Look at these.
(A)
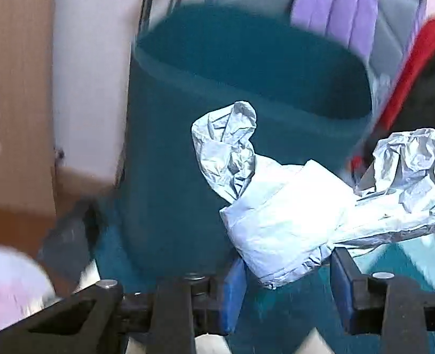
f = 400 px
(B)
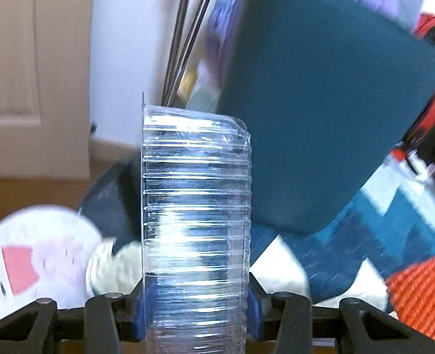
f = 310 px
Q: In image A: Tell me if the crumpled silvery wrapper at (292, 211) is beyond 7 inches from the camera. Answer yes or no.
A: no
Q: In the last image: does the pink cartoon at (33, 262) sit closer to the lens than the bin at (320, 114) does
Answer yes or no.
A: no
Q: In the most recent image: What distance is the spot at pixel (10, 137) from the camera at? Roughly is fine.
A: 28 inches
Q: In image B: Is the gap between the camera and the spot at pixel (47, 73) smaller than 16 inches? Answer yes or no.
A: no
